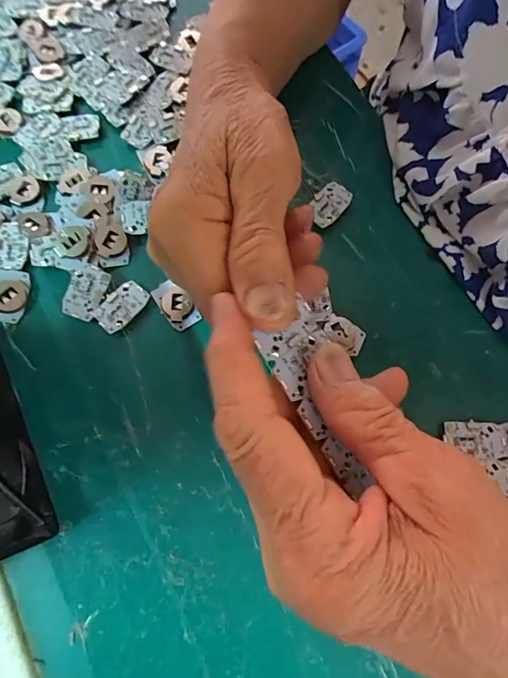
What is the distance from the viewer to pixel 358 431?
0.449 ft

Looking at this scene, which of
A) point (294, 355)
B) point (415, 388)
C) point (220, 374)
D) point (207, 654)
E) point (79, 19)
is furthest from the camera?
point (79, 19)

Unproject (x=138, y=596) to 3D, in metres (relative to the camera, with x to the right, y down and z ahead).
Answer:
(-0.054, 0.121, 0.193)

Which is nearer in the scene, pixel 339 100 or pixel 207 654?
pixel 207 654

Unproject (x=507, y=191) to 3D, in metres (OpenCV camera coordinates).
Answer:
(0.124, -0.072, 0.202)

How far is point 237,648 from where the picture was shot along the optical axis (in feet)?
0.61

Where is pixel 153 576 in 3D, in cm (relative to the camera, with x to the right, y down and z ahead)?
(-4.8, 11.2, 19.5)

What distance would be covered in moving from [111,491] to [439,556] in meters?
0.16

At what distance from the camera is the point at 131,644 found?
187mm

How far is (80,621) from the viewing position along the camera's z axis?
0.624 feet

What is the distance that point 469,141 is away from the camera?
0.21 meters

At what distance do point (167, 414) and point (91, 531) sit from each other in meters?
0.07

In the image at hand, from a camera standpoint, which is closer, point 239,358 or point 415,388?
point 239,358

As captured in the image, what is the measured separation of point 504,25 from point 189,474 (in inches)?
9.86

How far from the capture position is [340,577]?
0.10 meters

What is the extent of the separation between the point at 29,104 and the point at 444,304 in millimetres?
279

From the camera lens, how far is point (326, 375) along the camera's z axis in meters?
0.15

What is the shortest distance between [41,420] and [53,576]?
0.246ft

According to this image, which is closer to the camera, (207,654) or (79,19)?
(207,654)

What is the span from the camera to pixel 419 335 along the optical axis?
228mm

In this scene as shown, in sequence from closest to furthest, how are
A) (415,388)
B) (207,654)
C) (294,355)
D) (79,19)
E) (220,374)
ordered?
1. (220,374)
2. (294,355)
3. (207,654)
4. (415,388)
5. (79,19)

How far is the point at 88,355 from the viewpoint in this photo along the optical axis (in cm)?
22.2

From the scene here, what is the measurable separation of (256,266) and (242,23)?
5.10 inches
